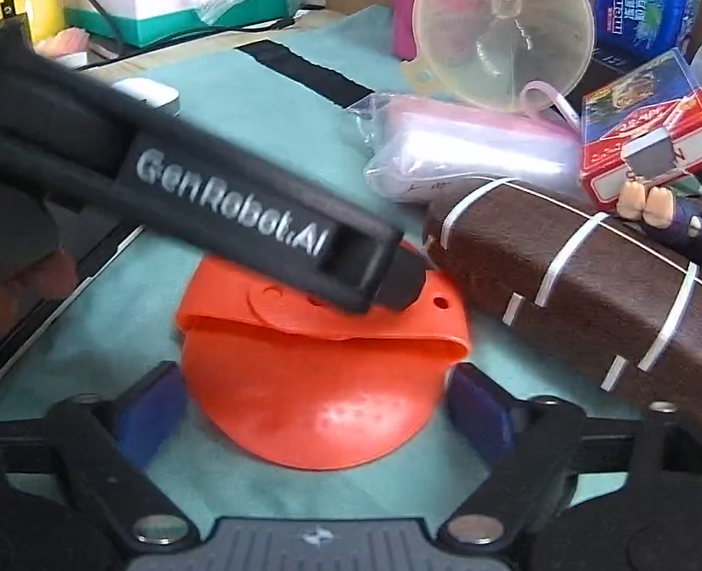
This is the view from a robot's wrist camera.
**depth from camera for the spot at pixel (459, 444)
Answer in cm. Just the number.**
13.7

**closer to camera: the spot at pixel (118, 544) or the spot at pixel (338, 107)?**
spot at pixel (118, 544)

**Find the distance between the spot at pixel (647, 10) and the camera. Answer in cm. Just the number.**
23.8

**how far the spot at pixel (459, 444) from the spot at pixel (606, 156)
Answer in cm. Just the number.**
11.8

